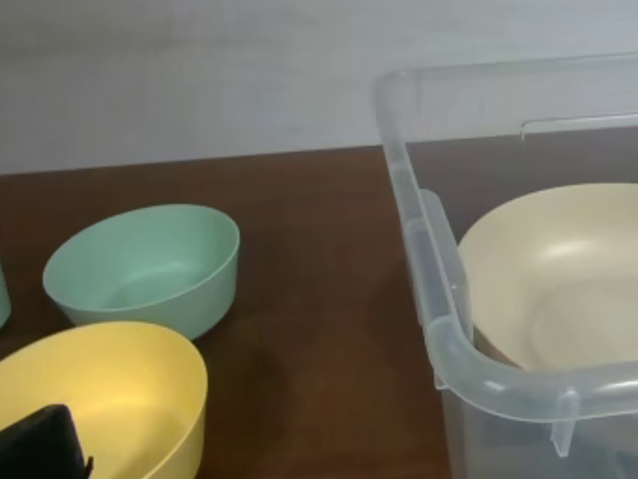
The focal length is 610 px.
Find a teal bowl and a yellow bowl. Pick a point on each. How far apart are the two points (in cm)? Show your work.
Teal bowl: pixel (145, 268), depth ≈ 42.4 cm
Yellow bowl: pixel (120, 369), depth ≈ 31.7 cm
Offset across the image ≈ 5.3 cm
Depth offset = 42.4 - 31.7 = 10.7 cm
Distance = √(offset across the image² + depth offset²) = √(5.3² + 10.7²) = 11.9 cm
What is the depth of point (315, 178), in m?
0.57
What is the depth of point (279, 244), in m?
0.47
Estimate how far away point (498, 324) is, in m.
0.34
